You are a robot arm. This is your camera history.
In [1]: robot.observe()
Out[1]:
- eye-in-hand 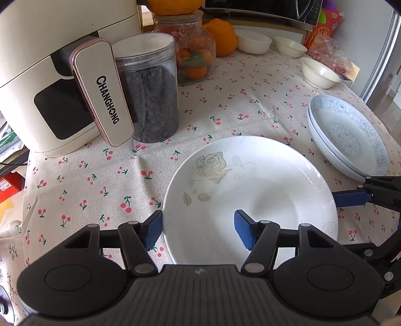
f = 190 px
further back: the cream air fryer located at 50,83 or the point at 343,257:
the cream air fryer located at 50,83
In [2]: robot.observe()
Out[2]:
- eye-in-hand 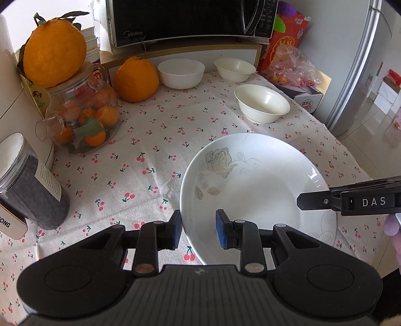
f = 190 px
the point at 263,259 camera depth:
0.063m
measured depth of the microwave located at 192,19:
0.315m
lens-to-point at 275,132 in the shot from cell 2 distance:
0.336m
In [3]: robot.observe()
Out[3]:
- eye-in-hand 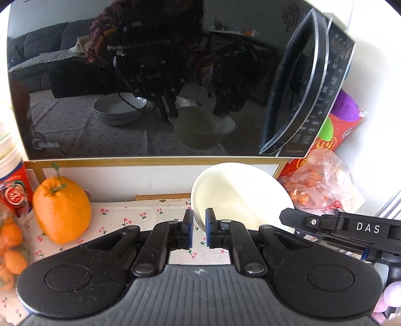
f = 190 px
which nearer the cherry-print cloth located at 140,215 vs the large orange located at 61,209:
the large orange
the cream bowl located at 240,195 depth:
0.209m
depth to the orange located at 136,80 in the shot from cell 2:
0.315m
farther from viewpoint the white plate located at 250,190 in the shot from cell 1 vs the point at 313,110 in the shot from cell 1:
the point at 313,110 in the shot from cell 1
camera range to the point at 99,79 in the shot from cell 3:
0.146m
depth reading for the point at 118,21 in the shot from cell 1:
0.142m
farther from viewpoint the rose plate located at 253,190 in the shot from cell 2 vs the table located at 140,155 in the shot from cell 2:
the table
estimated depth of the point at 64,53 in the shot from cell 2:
0.145m
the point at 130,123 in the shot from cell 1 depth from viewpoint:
0.186m
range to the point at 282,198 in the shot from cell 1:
0.192m
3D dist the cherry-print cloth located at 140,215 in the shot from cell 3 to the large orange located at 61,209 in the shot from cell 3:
0.135m
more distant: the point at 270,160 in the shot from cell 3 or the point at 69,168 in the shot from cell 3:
the point at 270,160 in the shot from cell 3
